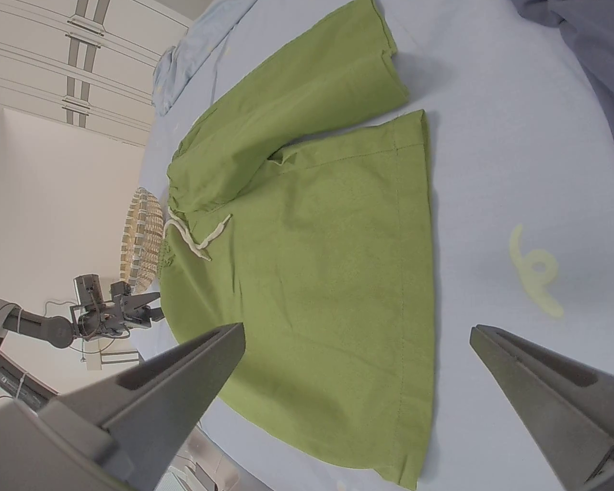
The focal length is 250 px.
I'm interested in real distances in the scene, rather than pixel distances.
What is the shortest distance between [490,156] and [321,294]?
0.154 m

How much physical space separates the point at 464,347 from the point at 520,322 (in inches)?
1.37

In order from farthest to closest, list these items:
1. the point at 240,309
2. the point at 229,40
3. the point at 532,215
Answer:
the point at 229,40
the point at 240,309
the point at 532,215

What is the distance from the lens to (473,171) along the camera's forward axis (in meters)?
0.119

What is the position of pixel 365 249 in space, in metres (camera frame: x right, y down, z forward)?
(0.040, 0.003, 0.169)

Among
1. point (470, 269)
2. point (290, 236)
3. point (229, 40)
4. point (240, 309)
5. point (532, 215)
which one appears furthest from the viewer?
point (229, 40)

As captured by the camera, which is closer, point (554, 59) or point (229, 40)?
point (554, 59)

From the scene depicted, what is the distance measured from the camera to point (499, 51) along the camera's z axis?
100 mm

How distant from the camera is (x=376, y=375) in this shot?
158mm

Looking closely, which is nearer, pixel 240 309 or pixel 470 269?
pixel 470 269

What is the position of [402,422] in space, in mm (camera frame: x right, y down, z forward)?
(57, 119, 140)

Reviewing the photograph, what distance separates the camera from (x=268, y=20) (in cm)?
34.8

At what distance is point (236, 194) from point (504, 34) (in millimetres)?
298

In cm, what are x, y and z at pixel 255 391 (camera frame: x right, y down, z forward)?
(-5.3, 14.2, 23.0)

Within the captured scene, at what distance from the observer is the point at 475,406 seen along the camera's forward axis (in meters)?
0.112

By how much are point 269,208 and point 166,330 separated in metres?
0.450

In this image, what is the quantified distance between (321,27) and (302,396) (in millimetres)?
388

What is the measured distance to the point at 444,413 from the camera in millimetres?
124

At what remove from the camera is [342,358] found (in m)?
0.178

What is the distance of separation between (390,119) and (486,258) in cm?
11.9

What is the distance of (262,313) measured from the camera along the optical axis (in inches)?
9.96

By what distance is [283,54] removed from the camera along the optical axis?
275 millimetres

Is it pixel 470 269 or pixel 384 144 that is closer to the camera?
pixel 470 269
